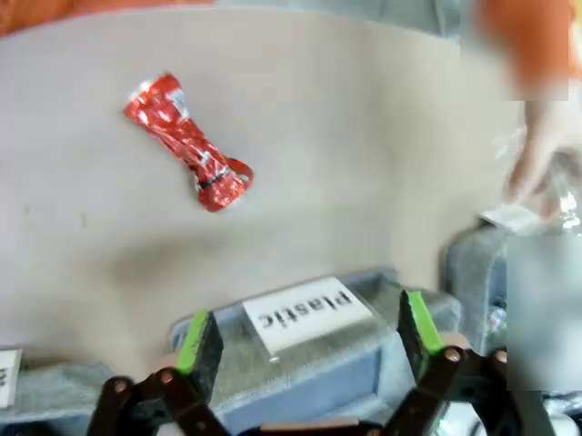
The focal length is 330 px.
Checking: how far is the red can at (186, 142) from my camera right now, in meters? 0.240m.
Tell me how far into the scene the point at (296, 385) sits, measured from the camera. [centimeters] 36.5cm.
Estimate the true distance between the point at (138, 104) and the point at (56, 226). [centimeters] 13.2cm.
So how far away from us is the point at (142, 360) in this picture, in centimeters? 28.6cm.
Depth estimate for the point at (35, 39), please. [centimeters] 20.0cm.
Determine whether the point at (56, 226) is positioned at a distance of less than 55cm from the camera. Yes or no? Yes.
